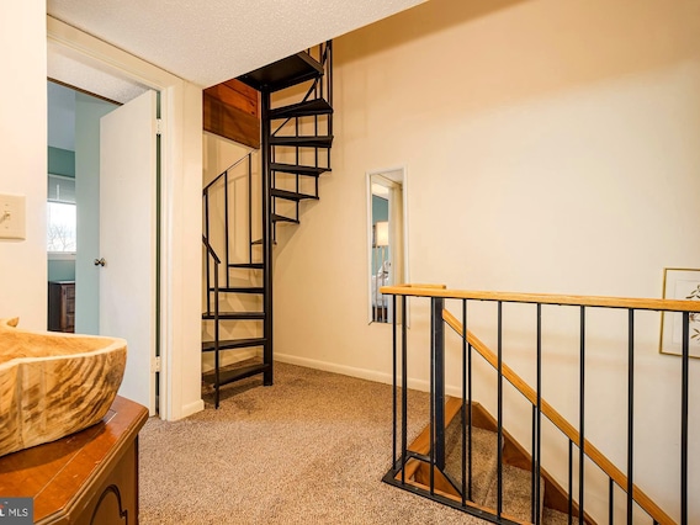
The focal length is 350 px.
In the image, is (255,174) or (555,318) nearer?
(555,318)

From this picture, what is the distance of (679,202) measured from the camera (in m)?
2.08

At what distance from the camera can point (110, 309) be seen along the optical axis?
233cm

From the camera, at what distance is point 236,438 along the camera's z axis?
2000 mm

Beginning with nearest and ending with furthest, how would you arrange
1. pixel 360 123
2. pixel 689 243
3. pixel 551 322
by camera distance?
pixel 689 243 → pixel 551 322 → pixel 360 123

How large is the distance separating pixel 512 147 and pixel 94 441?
2752mm

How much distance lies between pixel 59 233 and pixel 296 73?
4.25m

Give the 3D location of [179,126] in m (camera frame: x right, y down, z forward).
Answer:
(-1.07, -0.85, 2.18)

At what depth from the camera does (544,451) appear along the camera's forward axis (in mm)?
2473

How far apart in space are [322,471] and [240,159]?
8.47ft

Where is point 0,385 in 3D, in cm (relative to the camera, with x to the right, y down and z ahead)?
(-47, 17, 47)

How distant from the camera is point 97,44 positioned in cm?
178

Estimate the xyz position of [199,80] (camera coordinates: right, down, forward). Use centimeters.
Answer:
(-96, -116, 223)

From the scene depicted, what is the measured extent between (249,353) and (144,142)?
2.16 m

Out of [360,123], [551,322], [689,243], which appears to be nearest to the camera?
[689,243]

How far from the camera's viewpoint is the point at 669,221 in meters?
2.11

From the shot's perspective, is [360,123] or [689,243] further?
[360,123]

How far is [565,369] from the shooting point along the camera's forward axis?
239 centimetres

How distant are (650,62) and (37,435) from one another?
124 inches

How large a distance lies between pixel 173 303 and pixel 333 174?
182cm

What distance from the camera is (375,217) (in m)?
3.08

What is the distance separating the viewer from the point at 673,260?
2097 mm
